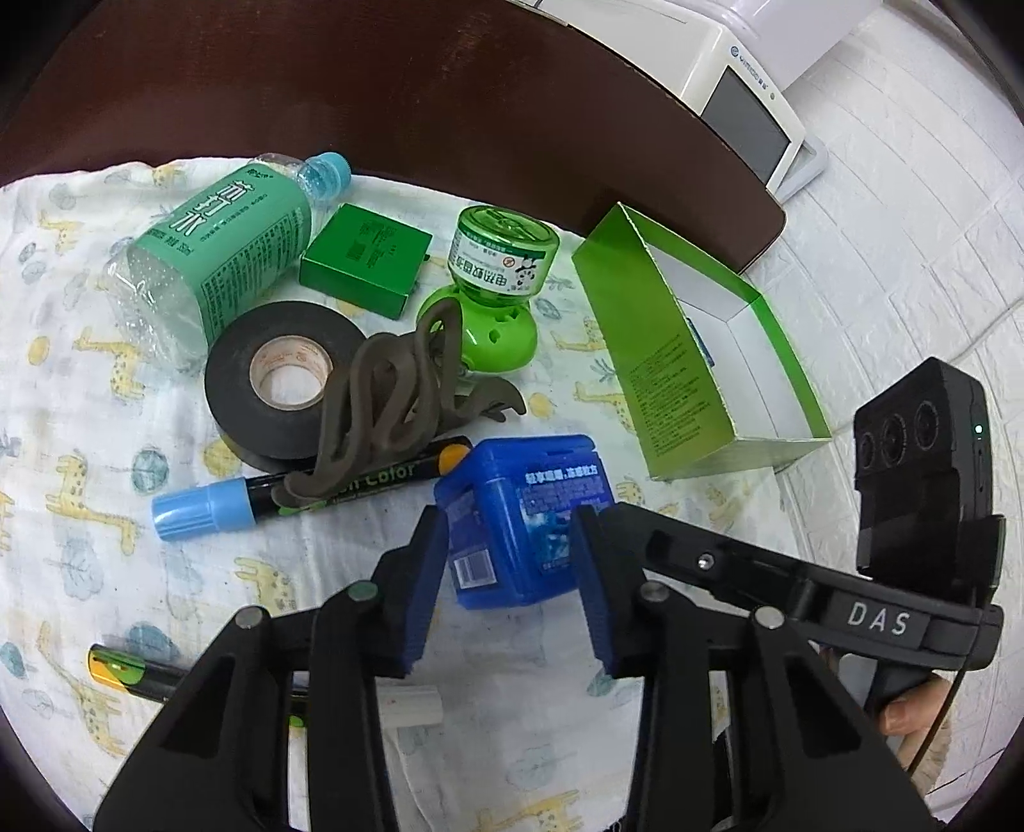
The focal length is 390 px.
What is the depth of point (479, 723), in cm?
12.2
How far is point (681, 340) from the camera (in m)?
0.221
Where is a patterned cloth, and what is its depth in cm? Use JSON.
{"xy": [531, 746], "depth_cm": 12.4}
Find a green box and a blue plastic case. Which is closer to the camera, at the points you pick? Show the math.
Green box: pixel (364, 258), depth ≈ 17.7 cm
Blue plastic case: pixel (506, 501), depth ≈ 12.1 cm
Comparison: 12.1 < 17.7
Closer to the camera: blue plastic case
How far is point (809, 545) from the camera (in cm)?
35.9
